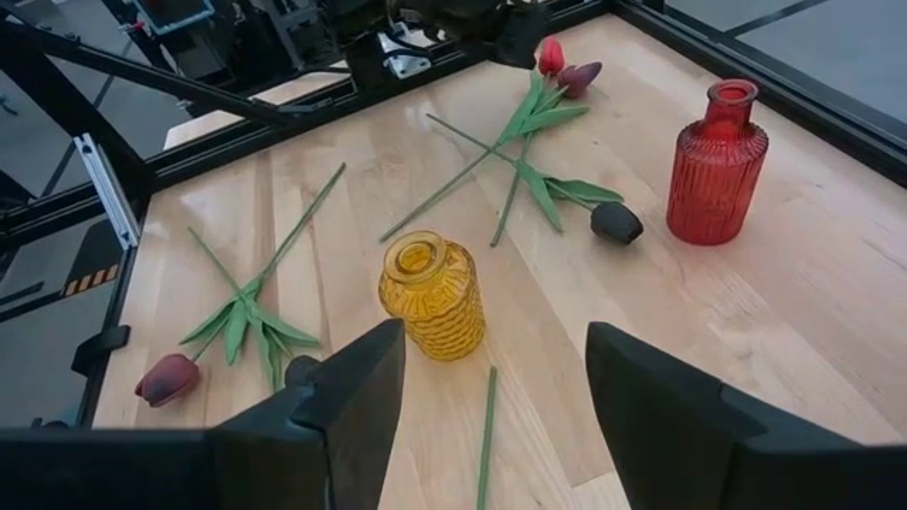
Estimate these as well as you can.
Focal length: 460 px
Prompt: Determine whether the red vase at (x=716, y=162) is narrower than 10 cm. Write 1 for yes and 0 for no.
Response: 1

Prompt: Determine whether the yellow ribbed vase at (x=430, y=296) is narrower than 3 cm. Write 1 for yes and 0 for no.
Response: 0

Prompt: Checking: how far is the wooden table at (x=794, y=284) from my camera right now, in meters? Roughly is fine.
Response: 0.34 m

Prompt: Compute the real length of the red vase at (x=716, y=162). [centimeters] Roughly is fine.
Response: 13 cm

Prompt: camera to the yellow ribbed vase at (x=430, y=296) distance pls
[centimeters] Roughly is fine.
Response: 31 cm

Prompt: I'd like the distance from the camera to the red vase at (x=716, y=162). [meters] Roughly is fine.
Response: 0.32 m

